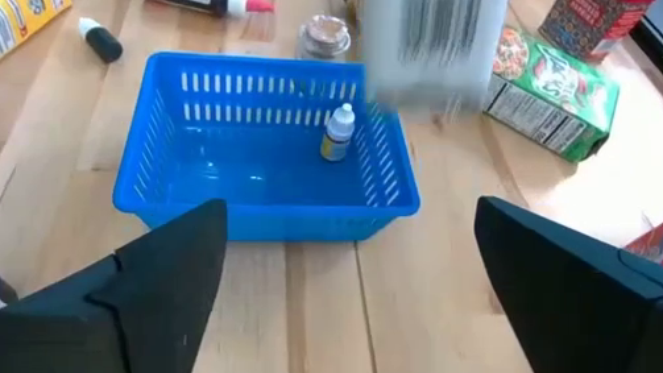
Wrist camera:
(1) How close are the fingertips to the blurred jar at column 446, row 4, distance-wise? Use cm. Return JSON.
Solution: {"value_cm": 7.9}
